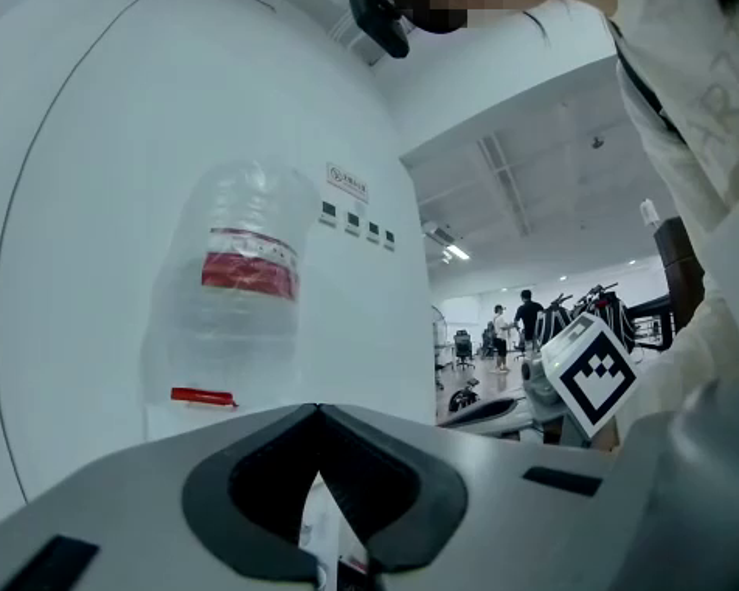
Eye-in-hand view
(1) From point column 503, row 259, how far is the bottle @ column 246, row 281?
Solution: 638.2 cm
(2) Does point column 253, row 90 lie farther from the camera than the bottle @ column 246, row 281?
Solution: Yes
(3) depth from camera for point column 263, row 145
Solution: 66.1 cm
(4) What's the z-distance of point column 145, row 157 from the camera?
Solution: 36.3 cm
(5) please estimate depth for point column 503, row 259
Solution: 556.7 cm
